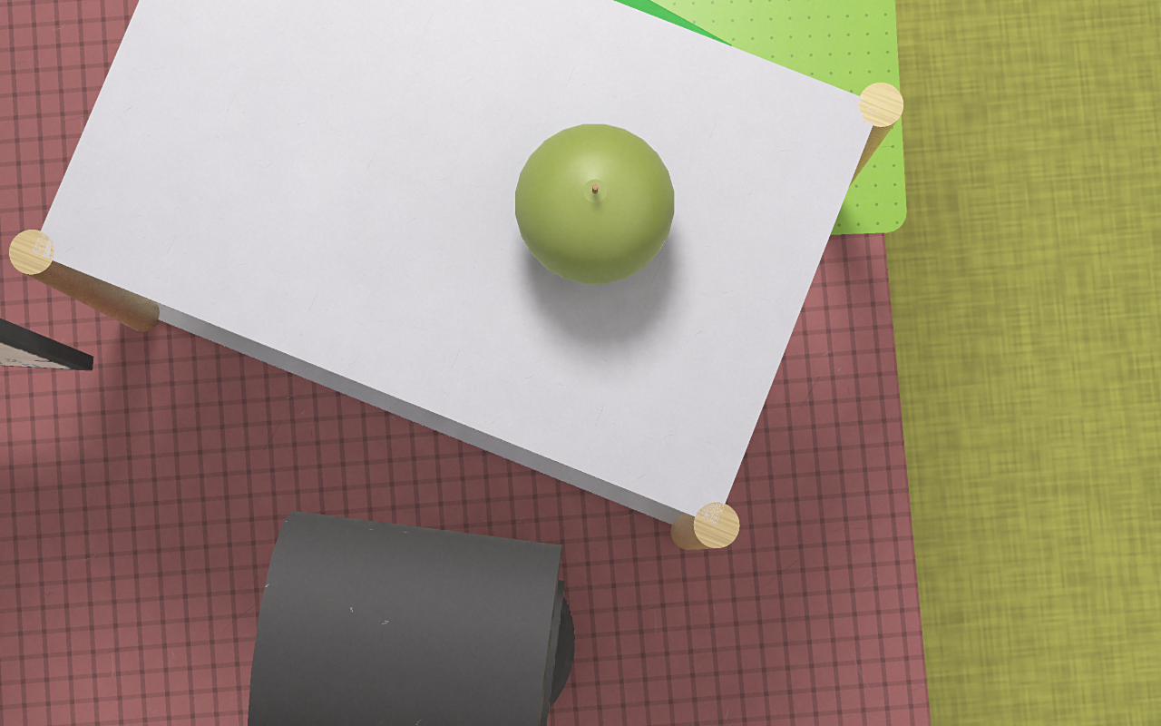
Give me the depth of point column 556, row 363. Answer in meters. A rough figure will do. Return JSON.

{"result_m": 0.96}

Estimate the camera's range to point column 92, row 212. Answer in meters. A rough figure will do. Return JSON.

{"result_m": 0.97}

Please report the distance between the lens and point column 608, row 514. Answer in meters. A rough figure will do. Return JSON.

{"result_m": 1.20}

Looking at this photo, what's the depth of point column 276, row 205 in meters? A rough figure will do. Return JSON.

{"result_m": 0.97}

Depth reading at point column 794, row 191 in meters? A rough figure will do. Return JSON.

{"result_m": 0.97}

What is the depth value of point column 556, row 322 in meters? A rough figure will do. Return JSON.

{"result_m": 0.96}

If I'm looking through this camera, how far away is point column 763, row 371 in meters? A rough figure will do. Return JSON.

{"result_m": 0.96}

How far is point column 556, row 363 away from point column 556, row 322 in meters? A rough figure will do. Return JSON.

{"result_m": 0.02}

